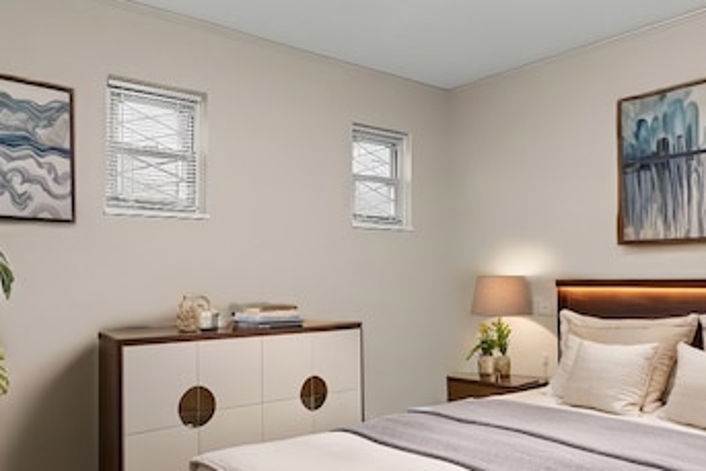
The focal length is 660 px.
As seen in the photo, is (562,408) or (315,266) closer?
(562,408)

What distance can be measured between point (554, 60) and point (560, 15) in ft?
2.28

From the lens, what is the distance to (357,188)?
4.79m

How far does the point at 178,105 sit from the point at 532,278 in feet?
8.08

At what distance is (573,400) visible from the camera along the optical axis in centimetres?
318

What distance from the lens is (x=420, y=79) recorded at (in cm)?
496

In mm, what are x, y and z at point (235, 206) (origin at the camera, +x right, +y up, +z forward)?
(-682, 170, 4175)

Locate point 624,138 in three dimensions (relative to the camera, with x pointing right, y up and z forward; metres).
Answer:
(1.62, 0.58, 3.79)

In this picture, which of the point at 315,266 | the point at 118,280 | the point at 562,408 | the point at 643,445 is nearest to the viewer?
the point at 643,445

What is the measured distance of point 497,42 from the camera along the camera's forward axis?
161 inches

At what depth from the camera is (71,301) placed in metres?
3.62

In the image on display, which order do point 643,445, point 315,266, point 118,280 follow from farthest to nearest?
1. point 315,266
2. point 118,280
3. point 643,445

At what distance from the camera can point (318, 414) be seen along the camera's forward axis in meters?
3.91

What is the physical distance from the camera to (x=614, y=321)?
3542mm

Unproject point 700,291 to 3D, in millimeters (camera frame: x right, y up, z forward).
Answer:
(1869, -298, 3327)

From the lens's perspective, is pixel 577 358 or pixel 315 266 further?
pixel 315 266

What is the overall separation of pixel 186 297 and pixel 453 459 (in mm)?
2066

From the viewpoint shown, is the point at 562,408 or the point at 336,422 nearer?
the point at 562,408

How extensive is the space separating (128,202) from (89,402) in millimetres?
1074

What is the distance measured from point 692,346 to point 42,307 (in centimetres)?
328

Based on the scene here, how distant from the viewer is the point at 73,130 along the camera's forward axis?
12.0ft

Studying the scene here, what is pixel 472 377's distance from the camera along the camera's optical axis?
4443 millimetres

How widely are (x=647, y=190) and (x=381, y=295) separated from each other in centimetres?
198
